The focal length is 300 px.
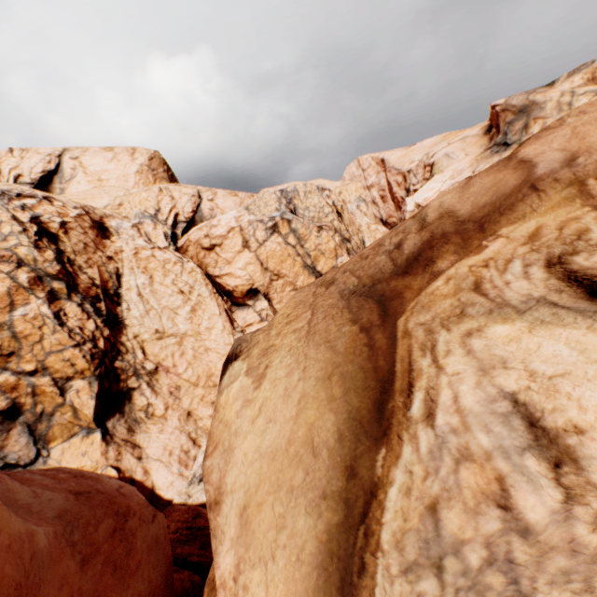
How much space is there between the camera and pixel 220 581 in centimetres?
288

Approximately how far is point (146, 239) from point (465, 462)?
1278 inches

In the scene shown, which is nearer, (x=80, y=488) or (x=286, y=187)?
(x=80, y=488)

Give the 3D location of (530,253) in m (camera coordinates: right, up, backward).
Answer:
(3.34, 0.65, -4.30)

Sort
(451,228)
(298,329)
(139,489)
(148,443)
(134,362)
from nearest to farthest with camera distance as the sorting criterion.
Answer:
(298,329), (451,228), (139,489), (148,443), (134,362)

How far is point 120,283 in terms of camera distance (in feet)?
80.8

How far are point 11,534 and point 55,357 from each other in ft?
61.9

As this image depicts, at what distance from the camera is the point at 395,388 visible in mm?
3459

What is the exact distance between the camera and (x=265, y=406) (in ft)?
12.7

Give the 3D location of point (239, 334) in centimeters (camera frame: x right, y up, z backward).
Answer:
(-588, -357, -2964)

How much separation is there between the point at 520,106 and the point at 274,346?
127ft

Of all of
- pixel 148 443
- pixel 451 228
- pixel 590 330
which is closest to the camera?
pixel 590 330

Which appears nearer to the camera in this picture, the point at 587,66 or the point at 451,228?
the point at 451,228

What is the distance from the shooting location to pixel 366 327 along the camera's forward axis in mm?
4430

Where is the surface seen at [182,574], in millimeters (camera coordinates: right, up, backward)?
(-4617, -10959, -11867)

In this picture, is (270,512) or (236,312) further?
(236,312)

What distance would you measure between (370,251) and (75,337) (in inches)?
810

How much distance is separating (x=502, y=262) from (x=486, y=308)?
913 millimetres

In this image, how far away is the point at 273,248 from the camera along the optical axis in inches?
1278

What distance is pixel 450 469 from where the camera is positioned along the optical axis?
2.59 meters

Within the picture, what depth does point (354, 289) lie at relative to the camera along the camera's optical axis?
585 centimetres

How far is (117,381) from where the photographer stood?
842 inches

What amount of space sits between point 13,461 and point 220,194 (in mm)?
30806
